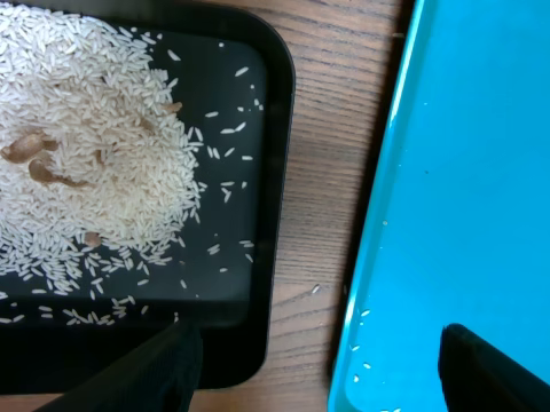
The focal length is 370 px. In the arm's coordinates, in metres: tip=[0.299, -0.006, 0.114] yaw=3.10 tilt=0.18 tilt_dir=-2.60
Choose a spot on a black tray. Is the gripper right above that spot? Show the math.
Black tray: pixel (31, 356)
Where the gripper would land: (287, 191)
Error right in the image ≈ -0.144 m
Error up in the image ≈ -0.085 m
Image right, in the arm's axes = (cos(yaw), sin(yaw)) = (cos(3.10), sin(3.10)) = (-0.999, 0.042)
Image up, in the arm's axes = (-sin(yaw), cos(yaw)) = (-0.042, -0.999)
Move = error right × image right + error up × image up = -0.144 × (-0.999, 0.042) + (-0.085) × (-0.042, -0.999) = (0.147, 0.079) m
Target = tip + move = (0.299, -0.006) + (0.147, 0.079) = (0.446, 0.073) m
Length of the move = √(0.147² + 0.079²) = 0.167 m
Lined up (within 0.02 m)? 0.167 ≥ 0.02, so no
